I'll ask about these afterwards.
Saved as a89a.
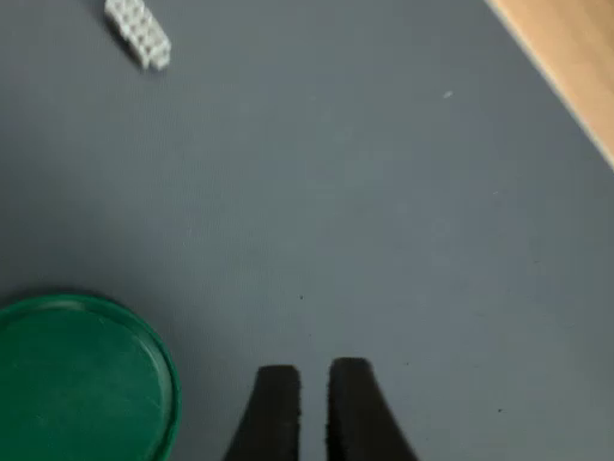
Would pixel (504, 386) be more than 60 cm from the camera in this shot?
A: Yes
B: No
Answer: B
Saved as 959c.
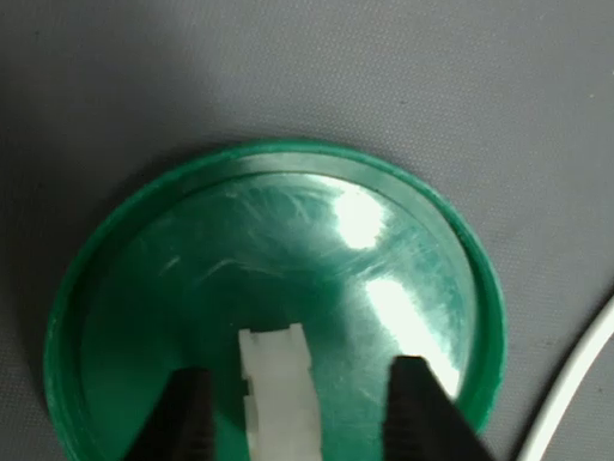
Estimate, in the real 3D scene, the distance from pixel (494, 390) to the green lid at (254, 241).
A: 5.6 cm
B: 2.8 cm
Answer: A
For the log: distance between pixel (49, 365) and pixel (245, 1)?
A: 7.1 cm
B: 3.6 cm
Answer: A
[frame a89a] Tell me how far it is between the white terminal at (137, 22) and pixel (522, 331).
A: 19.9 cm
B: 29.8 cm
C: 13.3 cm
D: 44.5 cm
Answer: A
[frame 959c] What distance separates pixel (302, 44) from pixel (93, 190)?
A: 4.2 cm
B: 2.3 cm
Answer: A
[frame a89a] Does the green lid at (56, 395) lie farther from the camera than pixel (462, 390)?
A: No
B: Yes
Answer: A
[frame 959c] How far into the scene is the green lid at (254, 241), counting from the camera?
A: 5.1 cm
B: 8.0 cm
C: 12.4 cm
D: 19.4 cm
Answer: C
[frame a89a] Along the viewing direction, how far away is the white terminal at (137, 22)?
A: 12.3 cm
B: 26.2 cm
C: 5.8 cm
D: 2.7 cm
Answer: B
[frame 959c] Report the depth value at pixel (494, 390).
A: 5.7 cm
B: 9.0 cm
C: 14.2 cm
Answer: C
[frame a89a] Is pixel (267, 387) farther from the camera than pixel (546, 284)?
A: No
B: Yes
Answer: A
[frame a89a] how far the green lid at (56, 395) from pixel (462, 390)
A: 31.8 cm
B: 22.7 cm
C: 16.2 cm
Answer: C
